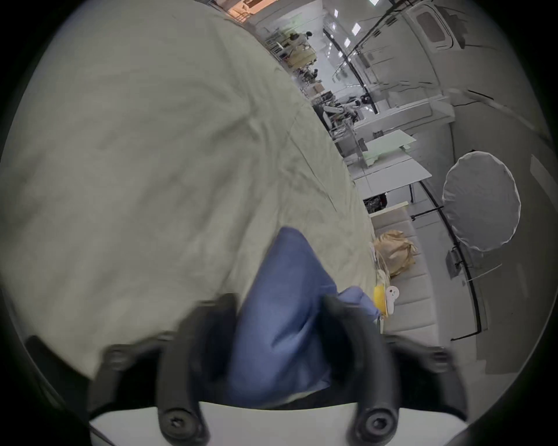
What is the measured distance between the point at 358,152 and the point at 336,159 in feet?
12.384

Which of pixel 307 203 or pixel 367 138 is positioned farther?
pixel 367 138

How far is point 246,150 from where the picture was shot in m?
0.162

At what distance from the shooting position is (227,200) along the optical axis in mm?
123

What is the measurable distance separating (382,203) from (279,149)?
4.207 m

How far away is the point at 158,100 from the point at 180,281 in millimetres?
138

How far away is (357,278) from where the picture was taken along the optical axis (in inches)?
16.05

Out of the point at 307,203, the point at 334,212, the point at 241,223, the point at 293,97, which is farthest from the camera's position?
the point at 293,97

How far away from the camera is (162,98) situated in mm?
88

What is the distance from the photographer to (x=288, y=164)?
23.7 cm

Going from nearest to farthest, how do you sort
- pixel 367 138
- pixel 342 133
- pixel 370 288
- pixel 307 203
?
pixel 307 203 → pixel 370 288 → pixel 342 133 → pixel 367 138

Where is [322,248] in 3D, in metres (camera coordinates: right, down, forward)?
(0.068, 0.038, 0.252)

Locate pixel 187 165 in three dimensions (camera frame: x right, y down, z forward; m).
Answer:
(-0.064, -0.040, 0.100)

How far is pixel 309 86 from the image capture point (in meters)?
4.775

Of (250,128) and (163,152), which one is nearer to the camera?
(163,152)

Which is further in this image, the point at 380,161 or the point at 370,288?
the point at 380,161

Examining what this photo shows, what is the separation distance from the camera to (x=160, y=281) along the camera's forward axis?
6.8cm

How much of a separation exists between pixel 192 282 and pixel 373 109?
767.4 centimetres

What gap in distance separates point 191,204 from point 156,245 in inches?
1.39

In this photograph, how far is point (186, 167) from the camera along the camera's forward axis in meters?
0.099

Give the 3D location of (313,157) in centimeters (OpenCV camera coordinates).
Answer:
(8.2, -16.0, 37.2)

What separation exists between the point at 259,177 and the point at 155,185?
0.107 meters

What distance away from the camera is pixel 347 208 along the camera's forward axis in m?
0.535
